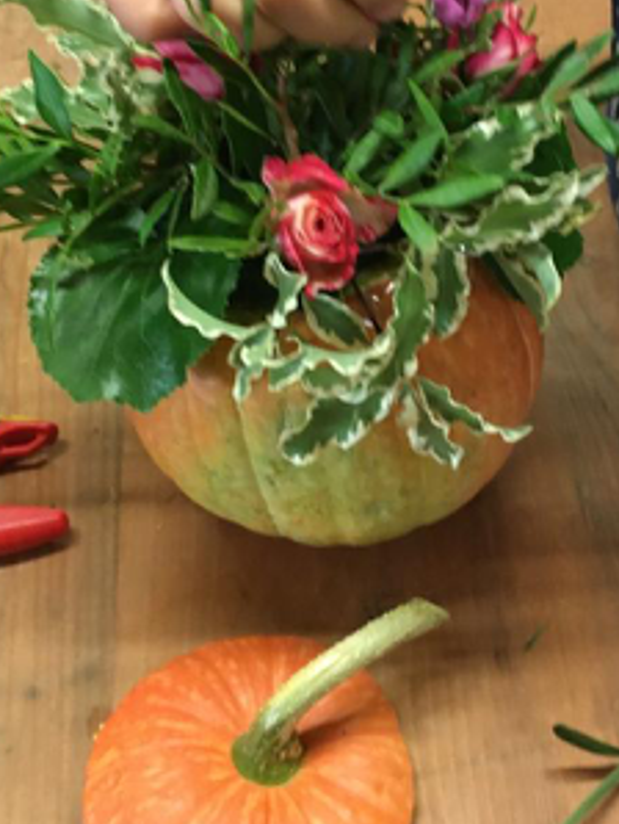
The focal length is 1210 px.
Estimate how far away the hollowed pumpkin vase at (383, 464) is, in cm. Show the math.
Edges: (150, 459), (543, 337)
Physical size ≈ 16.2 cm
Apparent size = √((543 - 150)² + (459 - 337)²) = 412 px
Depth = focal length × physical size / apparent size = 1210 × 16.2 / 412 = 47.6 cm
